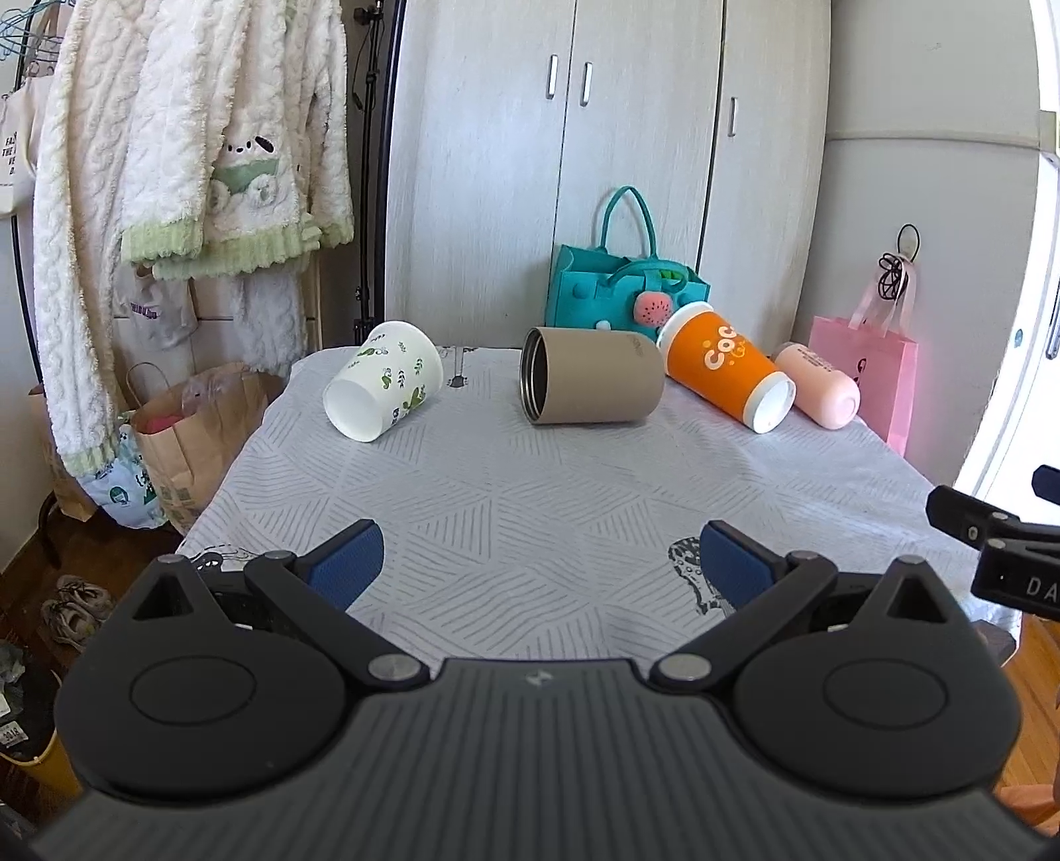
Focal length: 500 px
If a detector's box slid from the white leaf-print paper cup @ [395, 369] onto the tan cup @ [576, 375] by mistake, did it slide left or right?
right
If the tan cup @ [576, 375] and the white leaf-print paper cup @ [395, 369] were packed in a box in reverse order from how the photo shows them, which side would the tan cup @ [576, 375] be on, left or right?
left
